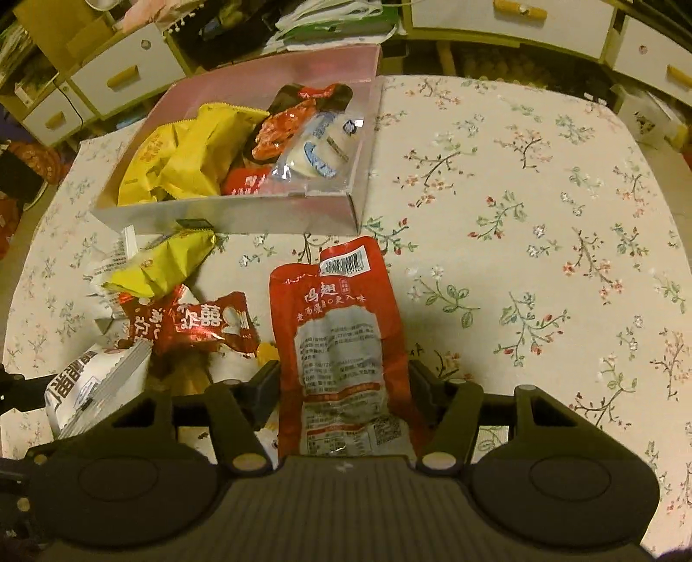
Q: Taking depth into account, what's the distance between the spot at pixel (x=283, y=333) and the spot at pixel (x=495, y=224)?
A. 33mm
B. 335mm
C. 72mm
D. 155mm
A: D
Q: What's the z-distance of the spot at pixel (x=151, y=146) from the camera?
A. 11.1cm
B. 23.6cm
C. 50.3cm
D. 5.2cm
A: B
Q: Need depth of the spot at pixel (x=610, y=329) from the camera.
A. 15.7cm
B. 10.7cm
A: A
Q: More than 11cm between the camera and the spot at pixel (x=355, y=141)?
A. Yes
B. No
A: A
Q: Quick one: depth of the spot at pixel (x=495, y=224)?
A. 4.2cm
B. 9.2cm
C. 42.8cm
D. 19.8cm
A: D
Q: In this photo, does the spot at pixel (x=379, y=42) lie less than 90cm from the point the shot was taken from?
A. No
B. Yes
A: B
